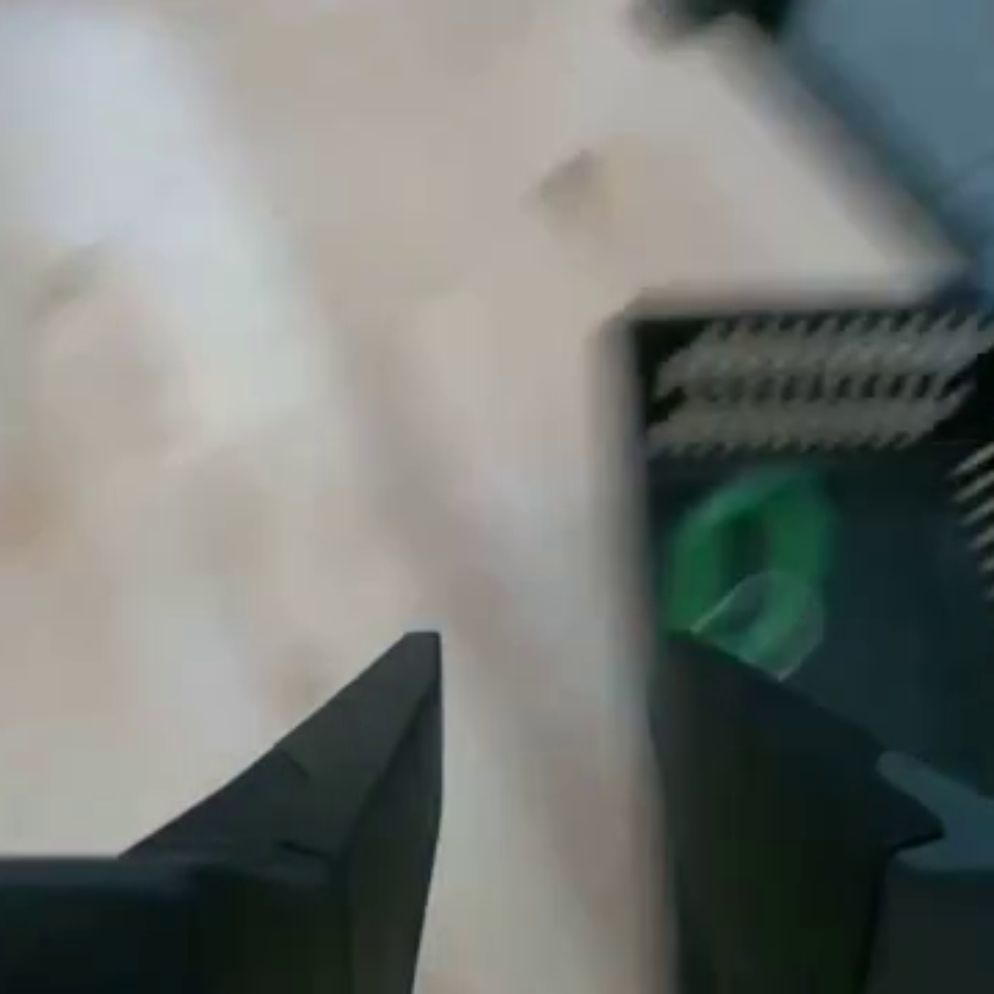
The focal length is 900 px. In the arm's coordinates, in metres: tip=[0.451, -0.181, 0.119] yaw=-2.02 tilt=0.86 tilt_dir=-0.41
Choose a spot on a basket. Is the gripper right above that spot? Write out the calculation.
Basket: at (918, 595)
Going straight down, the gripper lands at: (522, 829)
Offset right in the picture ≈ 0.103 m
Offset up in the picture ≈ 0.054 m
Picture right, in the arm's axes = (cos(yaw), sin(yaw)) = (cos(-2.02), sin(-2.02)) = (-0.434, -0.901)
Picture up, in the arm's axes = (-sin(yaw), cos(yaw)) = (0.901, -0.434)
Move = offset right · picture right + offset up · picture up = 0.103 · (-0.434, -0.901) + 0.054 · (0.901, -0.434) = (0.004, -0.116) m
Goal = tip + move = (0.451, -0.181) + (0.004, -0.116) = (0.455, -0.297) m
Distance to move = √(0.004² + (-0.116)²) = 0.116 m
Lined up (within 0.02 m)? 0.116 ≥ 0.02, so no
